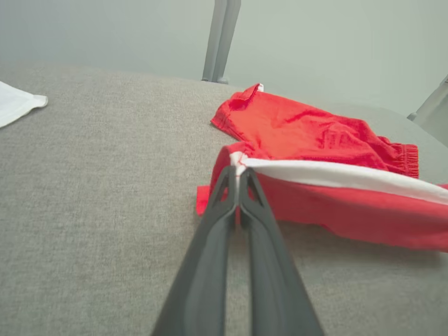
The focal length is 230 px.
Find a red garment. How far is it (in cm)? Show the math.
Location: (293, 131)
Edges: (220, 106), (418, 174)
Size in the image = sqrt((418 - 220)^2 + (174 - 106)^2) = 209 px
True size ≈ 27.7 cm
Distance = focal length * true size / size in the image = 230 * 27.7 / 209 = 30.5 cm
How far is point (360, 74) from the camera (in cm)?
85.2
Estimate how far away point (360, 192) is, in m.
0.15
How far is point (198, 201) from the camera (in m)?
0.21
